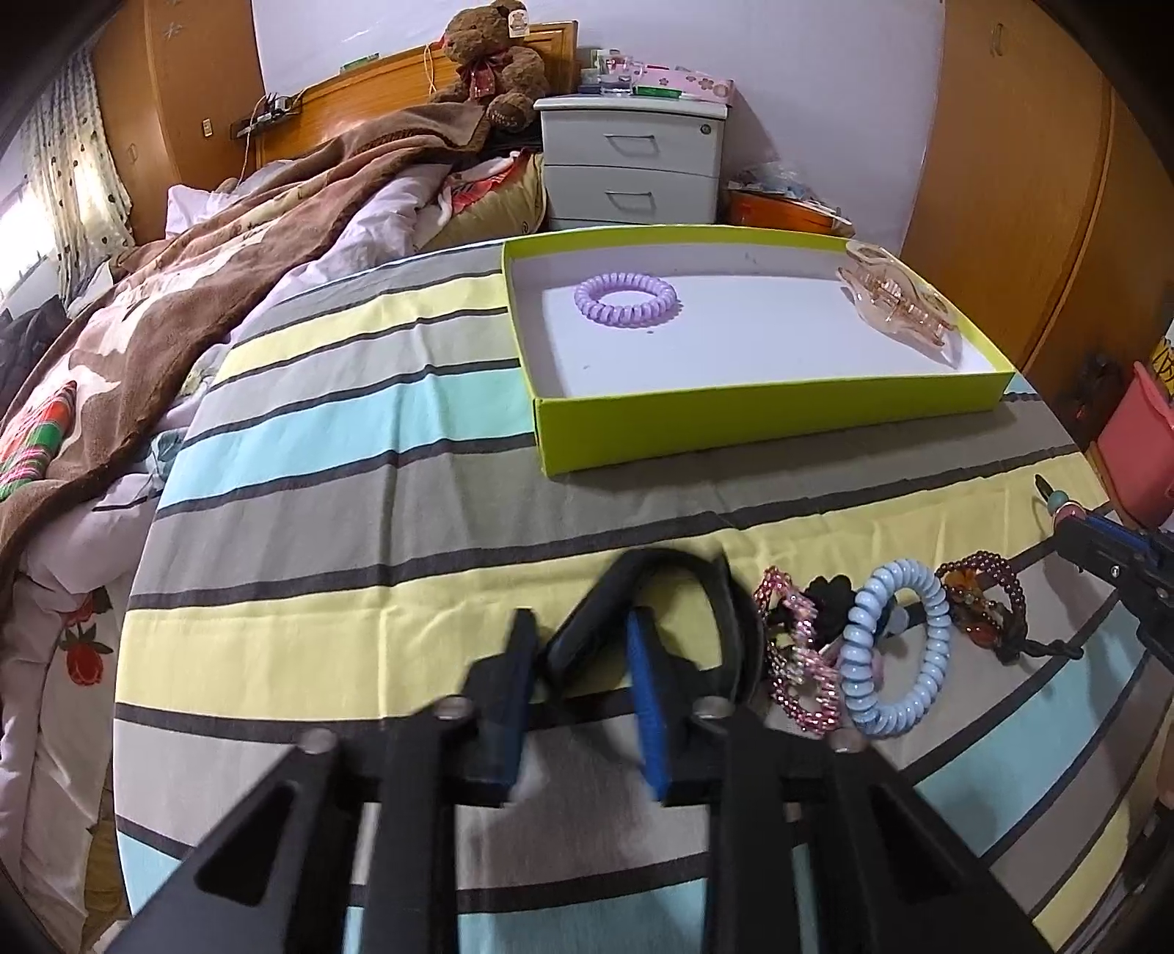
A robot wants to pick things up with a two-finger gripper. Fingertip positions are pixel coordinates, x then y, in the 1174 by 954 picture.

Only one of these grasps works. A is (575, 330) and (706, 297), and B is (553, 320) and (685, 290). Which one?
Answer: B

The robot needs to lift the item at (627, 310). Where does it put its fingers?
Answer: [[556, 300], [693, 307]]

